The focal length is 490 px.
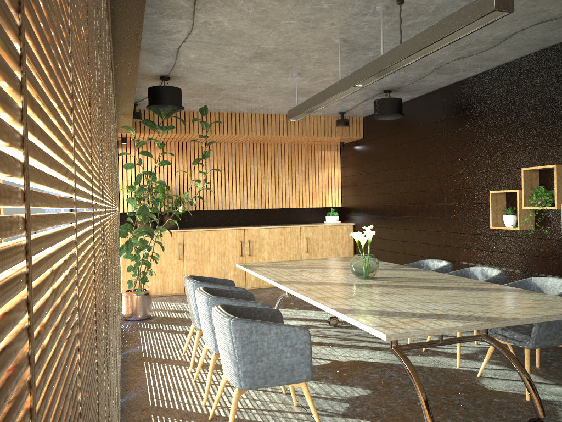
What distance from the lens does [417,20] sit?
482 cm

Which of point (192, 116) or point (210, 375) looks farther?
point (192, 116)

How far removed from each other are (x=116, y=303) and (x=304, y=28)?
10.8ft

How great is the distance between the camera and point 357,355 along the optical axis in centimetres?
546

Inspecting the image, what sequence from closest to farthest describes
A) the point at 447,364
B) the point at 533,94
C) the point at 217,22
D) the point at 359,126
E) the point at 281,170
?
the point at 217,22 → the point at 447,364 → the point at 533,94 → the point at 359,126 → the point at 281,170

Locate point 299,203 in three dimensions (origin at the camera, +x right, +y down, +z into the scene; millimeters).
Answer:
(415, -179, 10975)

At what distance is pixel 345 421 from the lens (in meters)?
3.81

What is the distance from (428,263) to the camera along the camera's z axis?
6.47 m

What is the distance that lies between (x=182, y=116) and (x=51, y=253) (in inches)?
352

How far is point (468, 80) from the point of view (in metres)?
7.06

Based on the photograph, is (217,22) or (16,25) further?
(217,22)

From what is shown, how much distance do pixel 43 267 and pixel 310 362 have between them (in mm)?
3327

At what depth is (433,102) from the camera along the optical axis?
7.88 m

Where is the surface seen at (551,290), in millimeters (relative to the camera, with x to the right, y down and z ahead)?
(2572, 755, 4632)

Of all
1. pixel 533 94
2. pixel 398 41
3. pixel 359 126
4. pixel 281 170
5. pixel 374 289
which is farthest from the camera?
pixel 281 170

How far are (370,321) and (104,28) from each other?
2287 mm

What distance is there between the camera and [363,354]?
5490 mm

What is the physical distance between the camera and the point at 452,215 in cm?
749

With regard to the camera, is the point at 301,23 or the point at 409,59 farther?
the point at 301,23

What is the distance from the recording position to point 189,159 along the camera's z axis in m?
10.2

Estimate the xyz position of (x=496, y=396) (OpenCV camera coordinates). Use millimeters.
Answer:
(1860, 1604, 4202)

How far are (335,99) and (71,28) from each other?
16.7 ft

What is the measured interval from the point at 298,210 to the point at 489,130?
5.20m
